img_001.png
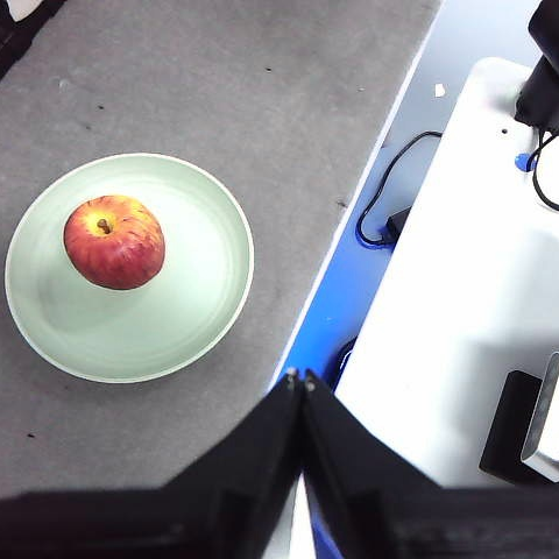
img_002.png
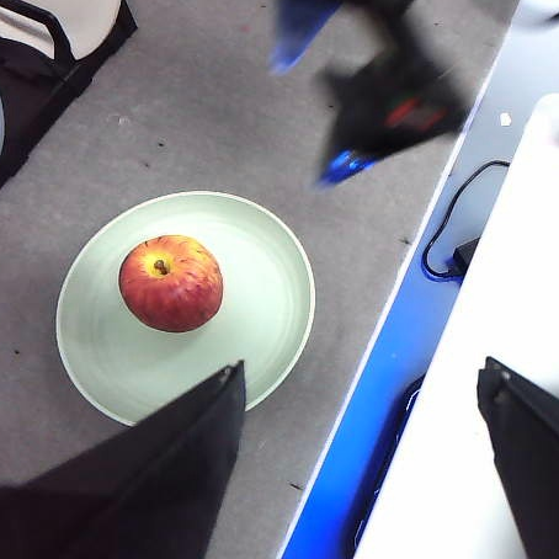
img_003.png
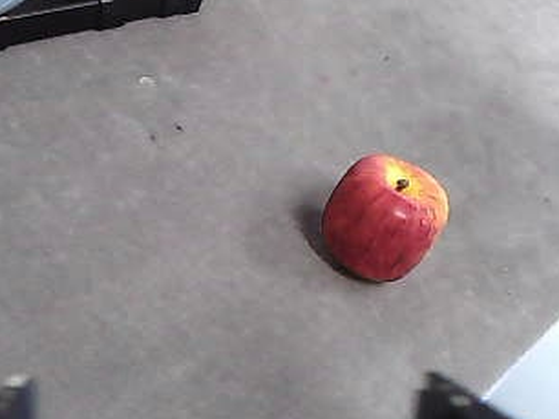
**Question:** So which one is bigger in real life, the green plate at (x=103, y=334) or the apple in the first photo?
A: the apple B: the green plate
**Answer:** B: the green plate

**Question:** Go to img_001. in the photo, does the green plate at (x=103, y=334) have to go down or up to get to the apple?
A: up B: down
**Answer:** A: up

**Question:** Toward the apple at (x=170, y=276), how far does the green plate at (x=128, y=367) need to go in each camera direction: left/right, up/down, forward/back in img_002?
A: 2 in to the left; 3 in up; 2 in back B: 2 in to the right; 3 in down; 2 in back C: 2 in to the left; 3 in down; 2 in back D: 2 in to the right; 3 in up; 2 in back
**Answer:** D: 2 in to the right; 3 in up; 2 in back

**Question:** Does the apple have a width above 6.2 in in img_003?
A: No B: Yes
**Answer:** A: No

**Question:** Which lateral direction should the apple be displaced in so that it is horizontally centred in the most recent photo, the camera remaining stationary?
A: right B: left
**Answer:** B: left

